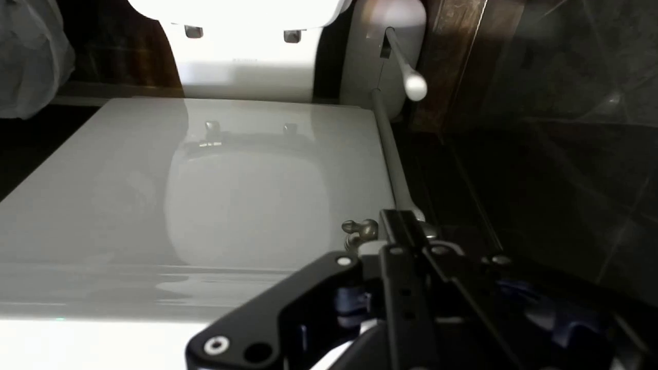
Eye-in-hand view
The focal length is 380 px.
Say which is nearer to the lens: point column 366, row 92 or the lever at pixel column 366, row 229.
The lever at pixel column 366, row 229

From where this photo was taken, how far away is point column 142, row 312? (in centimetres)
Around 26.4 cm

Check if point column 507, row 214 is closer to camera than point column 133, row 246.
No

